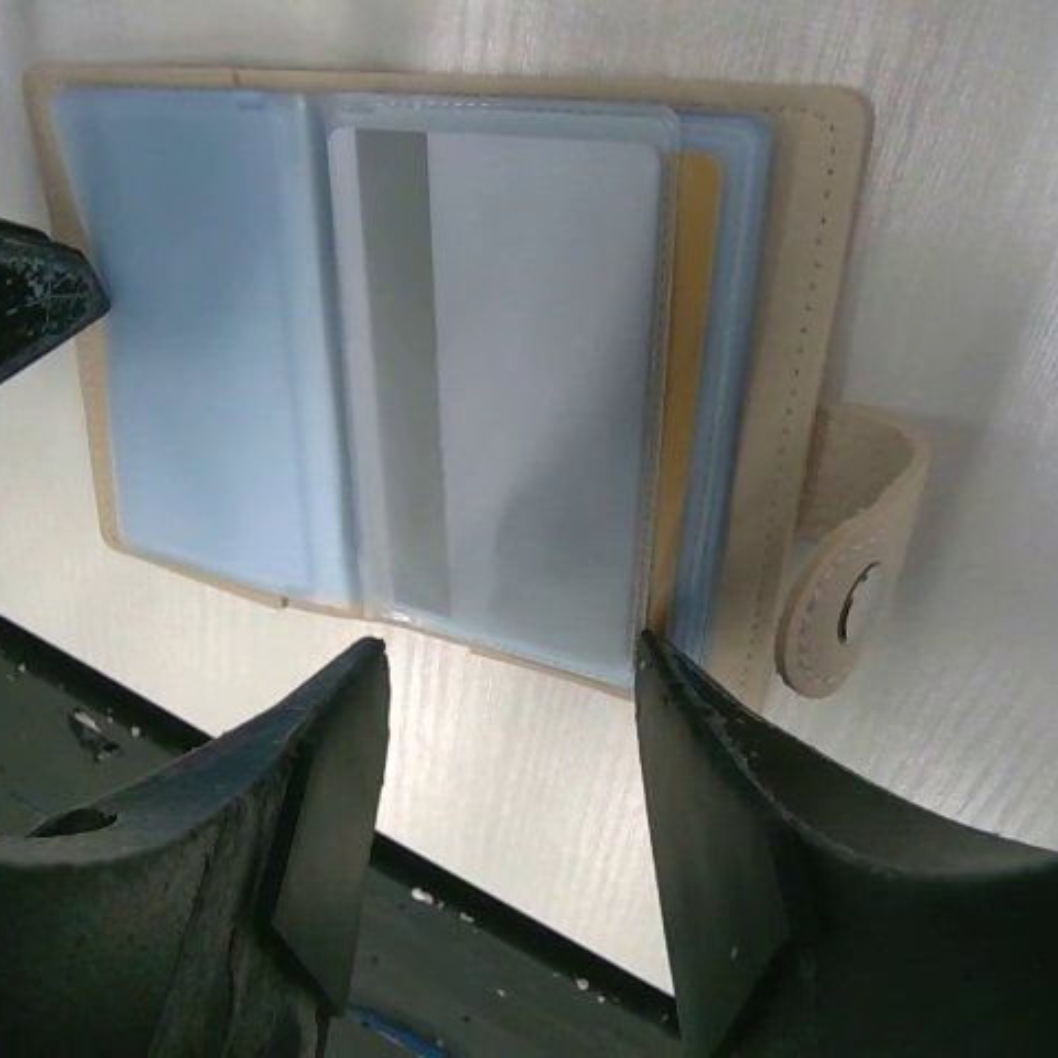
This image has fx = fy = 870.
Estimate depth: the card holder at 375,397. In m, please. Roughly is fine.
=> 0.16 metres
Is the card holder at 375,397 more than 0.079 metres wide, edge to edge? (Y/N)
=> Y
